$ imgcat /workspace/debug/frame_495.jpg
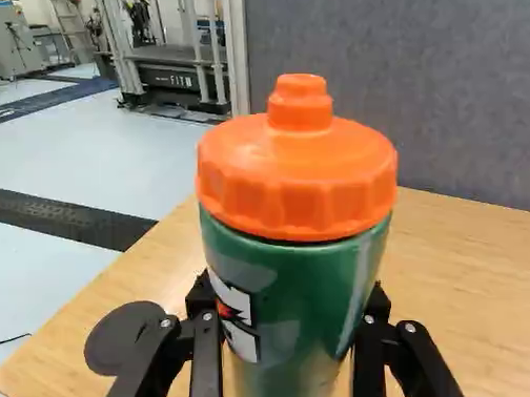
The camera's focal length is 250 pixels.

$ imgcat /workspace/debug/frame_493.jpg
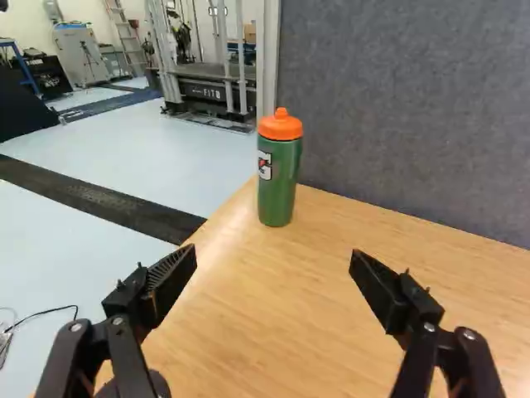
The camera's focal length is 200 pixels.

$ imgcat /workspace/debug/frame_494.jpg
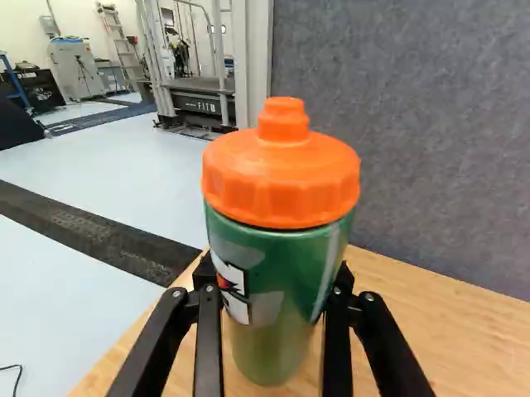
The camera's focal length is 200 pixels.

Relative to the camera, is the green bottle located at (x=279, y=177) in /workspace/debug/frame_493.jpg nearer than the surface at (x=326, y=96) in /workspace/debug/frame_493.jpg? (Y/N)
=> Y.
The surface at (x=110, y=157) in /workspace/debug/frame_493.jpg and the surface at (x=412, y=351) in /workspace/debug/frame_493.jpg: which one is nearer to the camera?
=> That would be the surface at (x=412, y=351) in /workspace/debug/frame_493.jpg.
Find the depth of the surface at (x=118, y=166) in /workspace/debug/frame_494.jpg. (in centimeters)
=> Around 195.1cm.
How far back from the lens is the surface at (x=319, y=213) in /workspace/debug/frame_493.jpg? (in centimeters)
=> Approximately 45.5cm.
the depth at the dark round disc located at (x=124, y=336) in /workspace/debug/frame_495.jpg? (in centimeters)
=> 32.3cm, roughly.
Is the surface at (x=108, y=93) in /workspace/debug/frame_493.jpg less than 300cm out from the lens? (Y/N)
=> N.
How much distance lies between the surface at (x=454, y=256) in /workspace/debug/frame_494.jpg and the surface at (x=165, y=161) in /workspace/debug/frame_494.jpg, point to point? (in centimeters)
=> That's roughly 234.9cm.
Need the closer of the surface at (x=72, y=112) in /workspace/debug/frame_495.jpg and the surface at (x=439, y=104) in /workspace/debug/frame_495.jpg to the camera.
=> That's the surface at (x=439, y=104) in /workspace/debug/frame_495.jpg.
